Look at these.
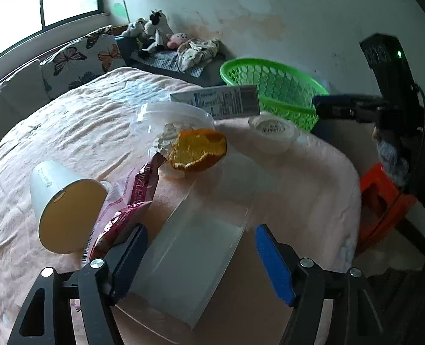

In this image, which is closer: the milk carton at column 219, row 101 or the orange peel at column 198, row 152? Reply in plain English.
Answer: The orange peel is nearer.
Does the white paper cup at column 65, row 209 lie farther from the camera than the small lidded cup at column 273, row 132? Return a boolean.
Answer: False
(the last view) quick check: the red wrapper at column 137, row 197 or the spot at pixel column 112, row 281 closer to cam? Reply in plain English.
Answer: That would be the spot at pixel column 112, row 281.
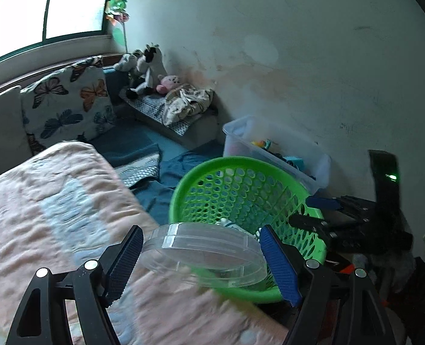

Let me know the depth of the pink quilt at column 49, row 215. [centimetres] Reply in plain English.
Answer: Estimated at 21.6 cm.
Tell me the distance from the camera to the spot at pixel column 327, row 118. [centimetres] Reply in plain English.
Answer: The camera is 68.6 cm from the spot at pixel column 327, row 118.
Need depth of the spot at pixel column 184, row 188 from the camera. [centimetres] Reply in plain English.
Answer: Estimated at 29.5 cm.
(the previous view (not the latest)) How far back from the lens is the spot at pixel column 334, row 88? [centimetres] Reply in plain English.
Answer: Close to 77.2 cm.
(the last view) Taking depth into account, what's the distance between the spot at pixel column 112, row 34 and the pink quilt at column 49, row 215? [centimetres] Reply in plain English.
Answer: Somewhere around 185.1 cm.
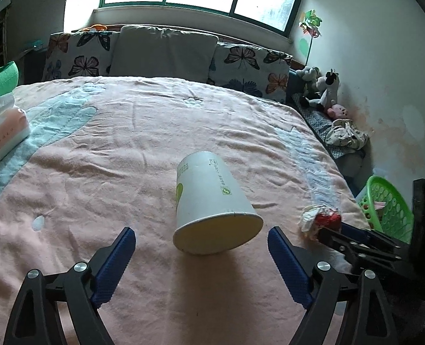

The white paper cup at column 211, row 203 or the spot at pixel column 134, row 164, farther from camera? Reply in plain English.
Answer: The spot at pixel column 134, row 164, by depth.
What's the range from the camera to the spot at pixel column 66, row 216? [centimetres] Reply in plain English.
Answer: Looks like 14.5 cm.
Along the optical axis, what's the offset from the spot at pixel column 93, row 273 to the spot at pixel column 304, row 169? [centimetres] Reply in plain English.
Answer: Something like 25.3 cm.
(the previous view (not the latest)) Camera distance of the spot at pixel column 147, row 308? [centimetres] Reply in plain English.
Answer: 16.7 cm, roughly.
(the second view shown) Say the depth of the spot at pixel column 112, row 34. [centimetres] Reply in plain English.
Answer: Roughly 121.5 cm from the viewpoint.
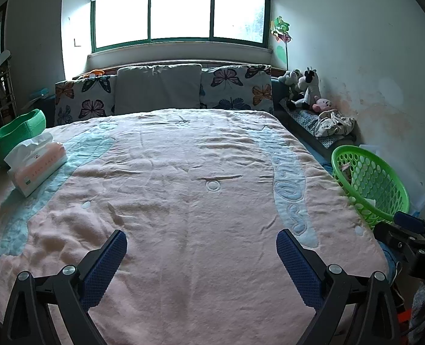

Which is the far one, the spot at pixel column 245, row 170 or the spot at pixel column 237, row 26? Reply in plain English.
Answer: The spot at pixel column 237, row 26, it's more distant.
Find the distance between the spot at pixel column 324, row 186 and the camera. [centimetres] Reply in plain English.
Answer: Close to 34.1 cm.
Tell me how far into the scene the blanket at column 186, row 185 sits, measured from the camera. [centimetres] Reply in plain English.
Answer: The depth is 31.9 cm.
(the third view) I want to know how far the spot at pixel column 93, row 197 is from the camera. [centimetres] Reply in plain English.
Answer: About 17.1 cm from the camera.
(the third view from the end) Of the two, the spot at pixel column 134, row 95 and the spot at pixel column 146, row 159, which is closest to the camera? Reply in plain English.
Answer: Going with the spot at pixel column 146, row 159.
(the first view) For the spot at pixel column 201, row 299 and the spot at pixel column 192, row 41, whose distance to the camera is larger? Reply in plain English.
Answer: That's the spot at pixel column 192, row 41.
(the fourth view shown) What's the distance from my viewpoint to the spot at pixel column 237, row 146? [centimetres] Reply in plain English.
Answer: 43.7 cm.
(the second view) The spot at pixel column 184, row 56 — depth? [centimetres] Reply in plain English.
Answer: About 98.2 cm.
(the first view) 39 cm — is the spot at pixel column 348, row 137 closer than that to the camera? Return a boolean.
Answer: False
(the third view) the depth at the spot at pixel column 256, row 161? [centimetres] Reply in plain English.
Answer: About 28.5 cm from the camera.
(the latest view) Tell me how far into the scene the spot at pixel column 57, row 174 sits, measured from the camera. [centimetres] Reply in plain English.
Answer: 31.9 cm.
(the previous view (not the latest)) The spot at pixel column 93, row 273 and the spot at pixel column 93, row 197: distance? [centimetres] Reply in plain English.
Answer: ~13.4 cm
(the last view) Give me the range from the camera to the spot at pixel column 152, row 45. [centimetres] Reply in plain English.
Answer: Around 152.3 cm.
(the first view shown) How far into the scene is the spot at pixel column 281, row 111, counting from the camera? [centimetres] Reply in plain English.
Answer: That's 29.8 cm.
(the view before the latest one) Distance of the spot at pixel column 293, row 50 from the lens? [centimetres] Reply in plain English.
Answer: About 147.6 cm.
